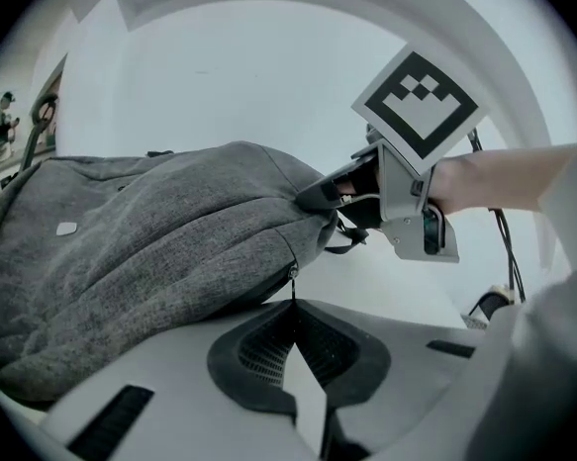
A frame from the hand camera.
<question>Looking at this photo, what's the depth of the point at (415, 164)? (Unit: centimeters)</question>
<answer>Approximately 6.6 cm.</answer>
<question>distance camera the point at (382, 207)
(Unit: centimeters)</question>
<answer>9.6 cm, roughly.</answer>
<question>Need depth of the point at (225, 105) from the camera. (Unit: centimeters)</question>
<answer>31.7 cm or so.</answer>
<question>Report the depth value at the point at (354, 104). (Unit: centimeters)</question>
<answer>It's about 7.4 cm away.</answer>
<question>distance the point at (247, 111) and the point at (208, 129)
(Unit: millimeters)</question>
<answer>That's roughly 128 mm.</answer>
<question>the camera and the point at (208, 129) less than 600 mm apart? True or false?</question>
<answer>true</answer>
